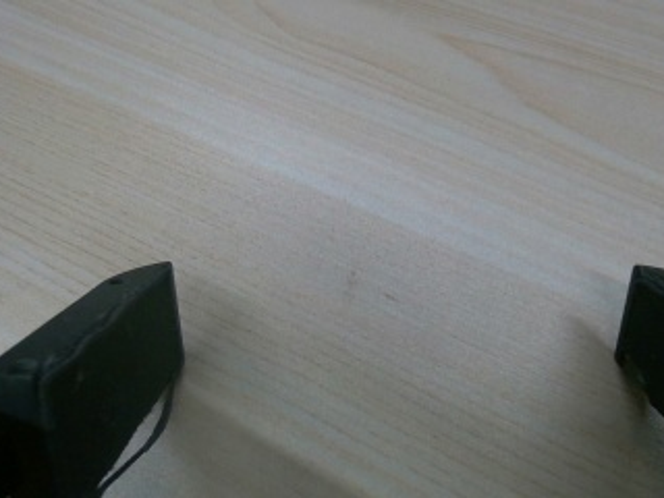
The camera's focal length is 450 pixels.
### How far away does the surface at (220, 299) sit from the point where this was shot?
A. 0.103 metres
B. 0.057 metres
A

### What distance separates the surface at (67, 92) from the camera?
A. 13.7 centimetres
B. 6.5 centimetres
A

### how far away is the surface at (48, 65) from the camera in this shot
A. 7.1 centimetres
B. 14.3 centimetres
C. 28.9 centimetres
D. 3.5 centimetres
B

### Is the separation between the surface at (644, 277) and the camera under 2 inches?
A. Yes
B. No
B

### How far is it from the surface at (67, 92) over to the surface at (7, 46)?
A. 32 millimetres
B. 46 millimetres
A

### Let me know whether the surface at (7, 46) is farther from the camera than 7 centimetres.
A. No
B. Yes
B

